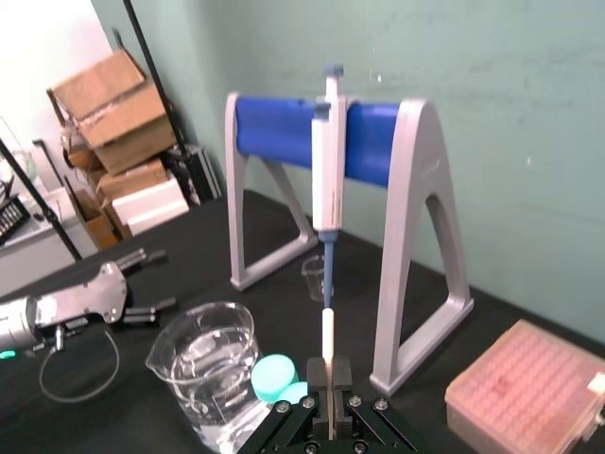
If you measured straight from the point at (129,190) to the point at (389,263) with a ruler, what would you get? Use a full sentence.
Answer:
The actual distance between the point at (129,190) and the point at (389,263) is close to 1.68 meters.
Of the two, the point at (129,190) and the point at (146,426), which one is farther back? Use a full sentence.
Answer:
Ranking the point at (129,190) and the point at (146,426) by depth, the farther comes out as the point at (129,190).
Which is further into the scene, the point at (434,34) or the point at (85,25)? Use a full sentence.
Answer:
Measured from the camera, the farther of the point at (434,34) and the point at (85,25) is the point at (85,25).
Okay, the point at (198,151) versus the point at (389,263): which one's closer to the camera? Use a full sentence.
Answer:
Of the point at (198,151) and the point at (389,263), the one in front from the camera's view is the point at (389,263).
